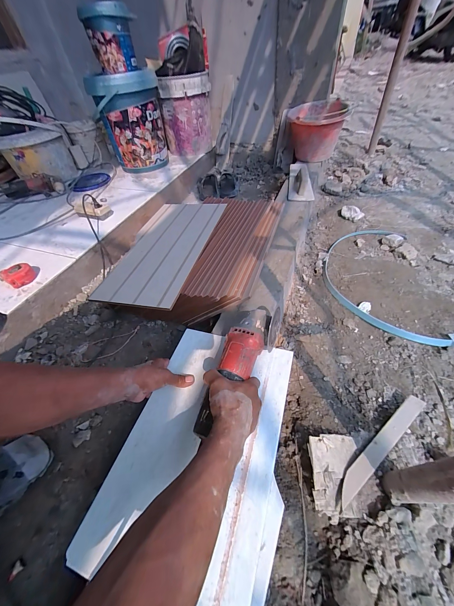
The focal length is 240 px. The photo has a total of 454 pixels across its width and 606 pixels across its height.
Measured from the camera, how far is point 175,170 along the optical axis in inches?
50.63

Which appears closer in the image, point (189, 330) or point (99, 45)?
point (189, 330)

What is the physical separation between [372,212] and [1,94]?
1821 mm

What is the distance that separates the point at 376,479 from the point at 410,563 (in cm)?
10.0

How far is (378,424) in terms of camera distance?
47.6cm

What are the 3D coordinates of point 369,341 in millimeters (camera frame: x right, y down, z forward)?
(390, 104, 647)

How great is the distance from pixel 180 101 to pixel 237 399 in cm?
151.2

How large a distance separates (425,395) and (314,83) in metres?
1.445

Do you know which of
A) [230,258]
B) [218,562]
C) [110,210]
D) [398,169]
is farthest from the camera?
[398,169]

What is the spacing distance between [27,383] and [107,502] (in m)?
0.217

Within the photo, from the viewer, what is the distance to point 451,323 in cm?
66.5

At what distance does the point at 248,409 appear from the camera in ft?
1.095

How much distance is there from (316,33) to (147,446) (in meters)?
1.584

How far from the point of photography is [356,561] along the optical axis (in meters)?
0.350

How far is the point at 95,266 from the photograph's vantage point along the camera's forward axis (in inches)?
34.13

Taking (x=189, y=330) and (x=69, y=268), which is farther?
(x=69, y=268)

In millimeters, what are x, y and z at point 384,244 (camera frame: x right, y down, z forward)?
(620, -232, 932)

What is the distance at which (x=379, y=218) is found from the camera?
1.031m

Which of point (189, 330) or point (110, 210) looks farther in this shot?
point (110, 210)

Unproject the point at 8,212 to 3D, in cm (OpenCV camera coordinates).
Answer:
(-100.7, -41.6, 109.0)

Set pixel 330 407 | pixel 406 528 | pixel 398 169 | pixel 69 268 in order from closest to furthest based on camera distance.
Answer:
pixel 406 528 < pixel 330 407 < pixel 69 268 < pixel 398 169

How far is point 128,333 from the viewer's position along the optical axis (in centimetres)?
70.7

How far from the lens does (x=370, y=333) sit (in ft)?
2.173
